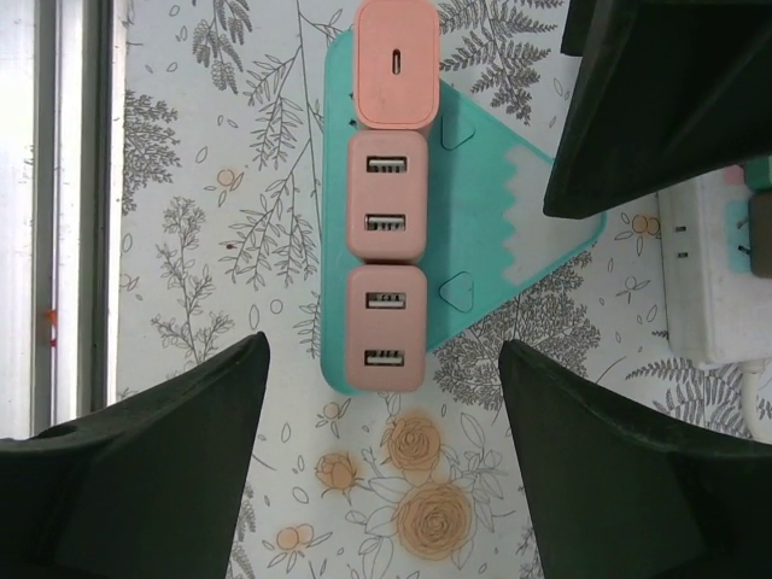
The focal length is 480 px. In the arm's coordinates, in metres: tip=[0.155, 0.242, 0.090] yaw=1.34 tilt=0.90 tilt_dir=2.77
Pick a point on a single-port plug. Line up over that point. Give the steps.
Single-port plug: pixel (396, 60)
Going straight down, the gripper lands at: (380, 346)
Gap right in the picture ≈ 0.003 m
Gap up in the picture ≈ 0.091 m
Picture right, in the arm's axes = (cos(yaw), sin(yaw)) = (cos(1.34), sin(1.34)) = (0.229, 0.973)
Picture up, in the arm's axes = (-sin(yaw), cos(yaw)) = (-0.973, 0.229)
Move = gap right * picture right + gap up * picture up = 0.003 * (0.229, 0.973) + 0.091 * (-0.973, 0.229) = (-0.088, 0.024) m
Target = tip + move = (0.155, 0.242) + (-0.088, 0.024) = (0.067, 0.266) m
Length of the move = sqrt((-0.088)^2 + 0.024^2) = 0.091 m
Lined up before the move (within 0.02 m)? 0.091 >= 0.02, so no
